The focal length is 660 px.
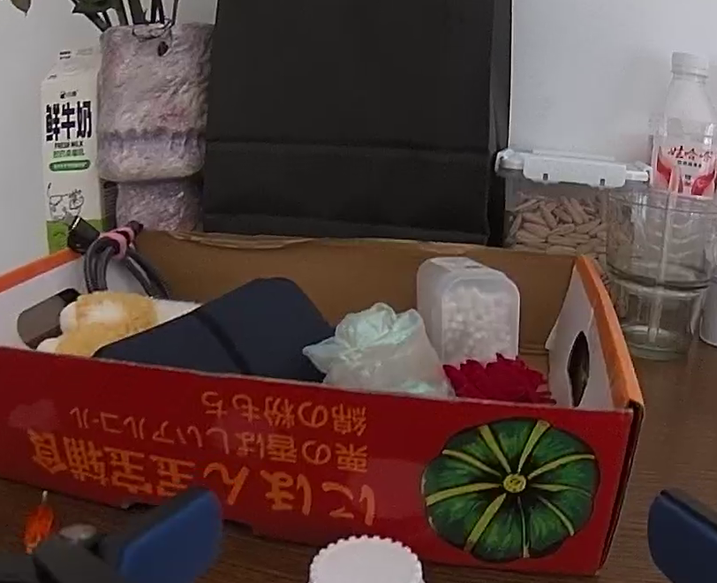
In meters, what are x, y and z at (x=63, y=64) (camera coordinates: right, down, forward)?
(-0.324, -0.247, 0.633)

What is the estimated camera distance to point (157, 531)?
4.03 inches

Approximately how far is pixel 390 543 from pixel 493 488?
41 mm

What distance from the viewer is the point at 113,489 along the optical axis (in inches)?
9.87

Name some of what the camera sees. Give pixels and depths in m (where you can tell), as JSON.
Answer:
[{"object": "snack jar", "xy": [562, 202], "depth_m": 0.481}, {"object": "white jar", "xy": [471, 304], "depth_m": 0.340}, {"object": "glass", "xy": [664, 273]}, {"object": "dark blue pouch", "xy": [251, 331], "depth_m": 0.311}, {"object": "small orange-red scrap", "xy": [38, 520], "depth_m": 0.226}, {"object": "red cardboard box", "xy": [275, 450], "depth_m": 0.223}]

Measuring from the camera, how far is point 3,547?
225 mm

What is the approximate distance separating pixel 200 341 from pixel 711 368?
13.10 inches

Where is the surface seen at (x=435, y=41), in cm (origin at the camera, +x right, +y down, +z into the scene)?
(5.5, -19.2, 47.7)

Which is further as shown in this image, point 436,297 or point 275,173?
point 275,173

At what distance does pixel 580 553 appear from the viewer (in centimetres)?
20.9

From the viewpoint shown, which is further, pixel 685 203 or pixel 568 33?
pixel 568 33

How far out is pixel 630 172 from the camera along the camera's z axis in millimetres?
457

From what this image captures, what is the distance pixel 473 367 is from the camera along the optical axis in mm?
311

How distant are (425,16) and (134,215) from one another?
0.327 m

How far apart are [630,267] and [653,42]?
0.246 metres

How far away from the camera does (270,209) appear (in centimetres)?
56.2

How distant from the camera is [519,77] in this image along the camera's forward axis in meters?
0.569

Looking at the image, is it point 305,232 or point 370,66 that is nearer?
point 370,66
